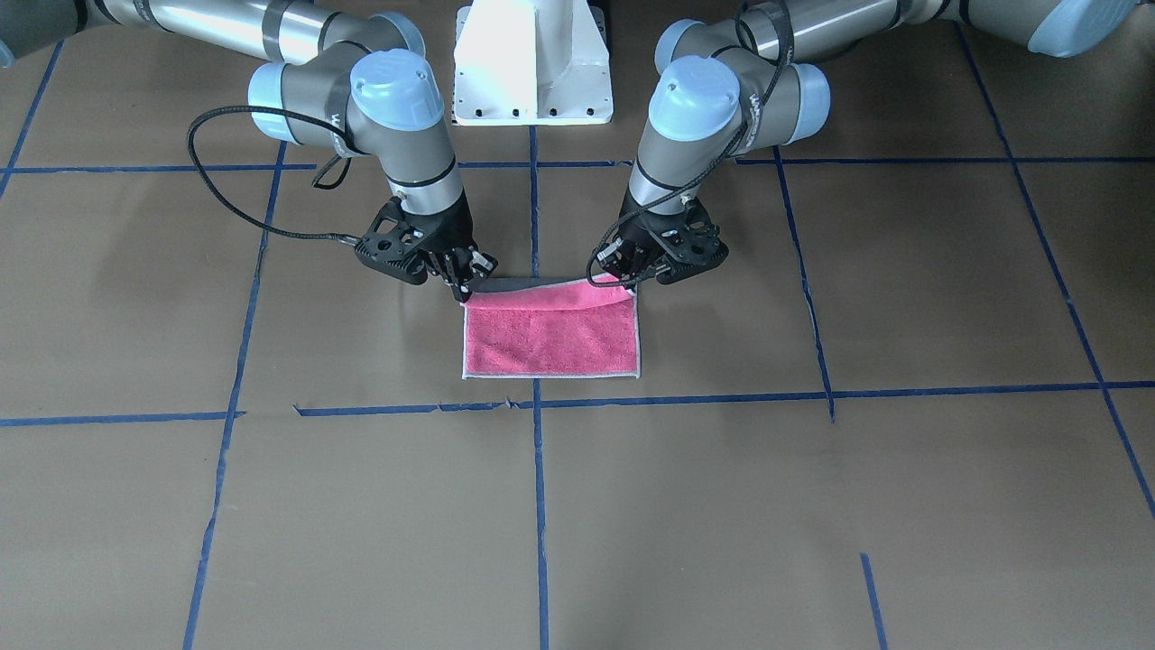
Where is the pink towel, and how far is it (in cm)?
(584, 329), 88.2 cm
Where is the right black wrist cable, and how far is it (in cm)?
(341, 129), 59.4 cm
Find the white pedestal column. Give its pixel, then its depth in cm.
(517, 61), 100.5 cm
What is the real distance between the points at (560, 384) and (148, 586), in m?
0.539
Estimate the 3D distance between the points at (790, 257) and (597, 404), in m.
0.379
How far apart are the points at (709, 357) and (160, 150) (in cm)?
90.3
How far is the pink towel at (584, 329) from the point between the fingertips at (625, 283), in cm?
8.9
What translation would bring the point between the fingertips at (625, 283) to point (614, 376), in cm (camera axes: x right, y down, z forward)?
-1.6, 12.9, -0.2
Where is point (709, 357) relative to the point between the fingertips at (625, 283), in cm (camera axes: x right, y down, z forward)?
12.0, 10.3, 2.2
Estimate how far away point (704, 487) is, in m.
0.801
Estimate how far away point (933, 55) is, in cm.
113.6
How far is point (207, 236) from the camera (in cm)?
91.8
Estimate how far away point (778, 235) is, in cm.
96.3
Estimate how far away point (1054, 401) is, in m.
0.870
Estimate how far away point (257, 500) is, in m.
0.769
